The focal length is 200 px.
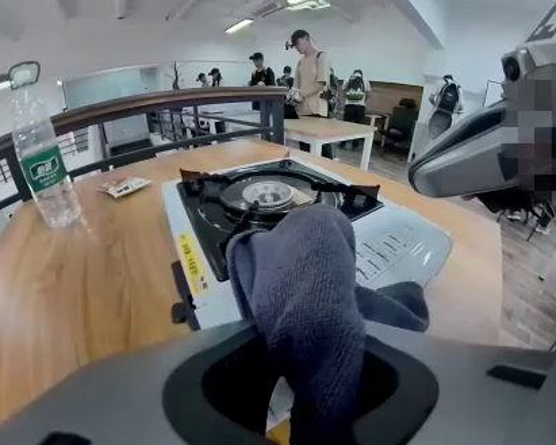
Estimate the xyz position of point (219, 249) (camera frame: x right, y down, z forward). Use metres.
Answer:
(-0.051, 0.024, 0.175)

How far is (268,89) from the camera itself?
95.7 centimetres

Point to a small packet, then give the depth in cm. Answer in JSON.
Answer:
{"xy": [126, 187], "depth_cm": 42.9}

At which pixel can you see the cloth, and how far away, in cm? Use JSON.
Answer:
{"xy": [310, 318], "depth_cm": 7.0}

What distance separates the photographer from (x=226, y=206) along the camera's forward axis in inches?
8.83

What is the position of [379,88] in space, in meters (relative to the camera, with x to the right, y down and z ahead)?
(1.966, -2.630, 3.285)

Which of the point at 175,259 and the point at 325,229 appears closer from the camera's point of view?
the point at 325,229

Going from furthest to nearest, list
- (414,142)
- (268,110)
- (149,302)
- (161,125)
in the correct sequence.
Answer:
(161,125)
(414,142)
(268,110)
(149,302)

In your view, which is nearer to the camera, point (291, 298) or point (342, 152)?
point (291, 298)

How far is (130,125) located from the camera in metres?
4.14

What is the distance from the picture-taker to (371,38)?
9.395ft

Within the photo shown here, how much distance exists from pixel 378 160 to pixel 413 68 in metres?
1.88

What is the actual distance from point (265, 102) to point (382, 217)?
1170 mm

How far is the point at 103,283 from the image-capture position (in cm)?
22.6

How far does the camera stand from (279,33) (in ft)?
13.03

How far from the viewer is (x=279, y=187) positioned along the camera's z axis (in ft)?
0.92

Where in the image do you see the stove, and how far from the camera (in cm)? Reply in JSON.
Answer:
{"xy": [273, 200], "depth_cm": 25.8}

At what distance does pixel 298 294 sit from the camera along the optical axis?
7.9cm

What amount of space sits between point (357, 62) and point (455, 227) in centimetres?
454.6

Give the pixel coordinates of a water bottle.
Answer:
[39, 160]

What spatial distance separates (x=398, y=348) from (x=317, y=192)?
0.22 meters
